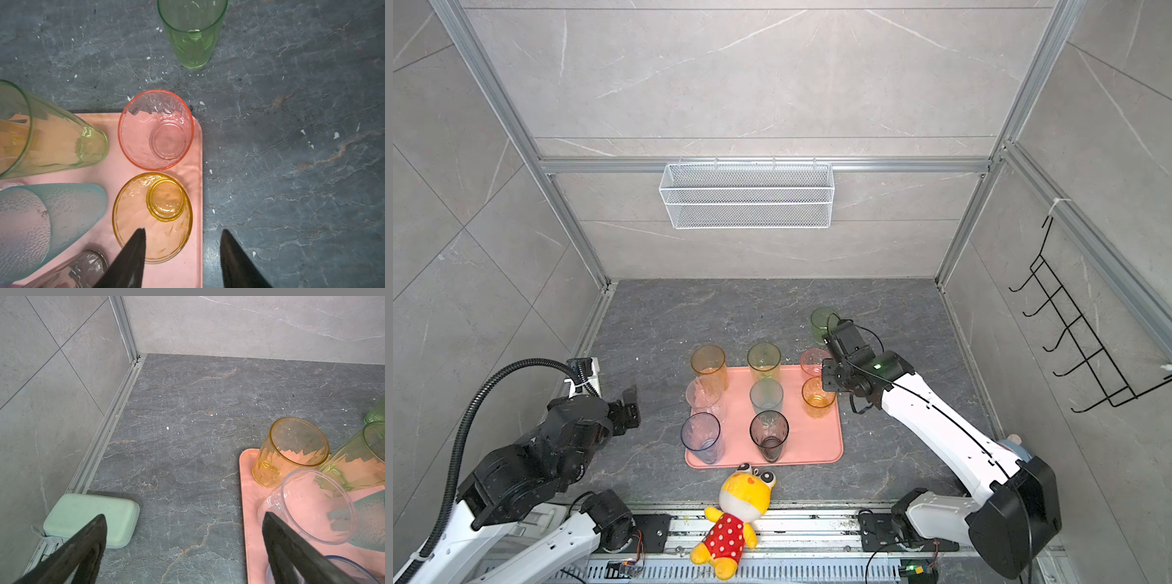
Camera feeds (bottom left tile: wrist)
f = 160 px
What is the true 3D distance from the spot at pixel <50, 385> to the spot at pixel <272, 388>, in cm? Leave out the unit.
58.3
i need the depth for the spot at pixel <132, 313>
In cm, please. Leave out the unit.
53.8
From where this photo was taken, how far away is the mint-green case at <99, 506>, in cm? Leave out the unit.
30.3
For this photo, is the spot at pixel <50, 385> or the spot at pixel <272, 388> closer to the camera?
spot at pixel <50, 385>
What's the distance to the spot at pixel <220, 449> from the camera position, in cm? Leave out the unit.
40.7
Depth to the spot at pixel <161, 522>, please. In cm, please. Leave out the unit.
32.8
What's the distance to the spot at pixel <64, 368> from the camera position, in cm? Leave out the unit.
35.5
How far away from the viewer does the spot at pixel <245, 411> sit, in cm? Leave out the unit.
46.7
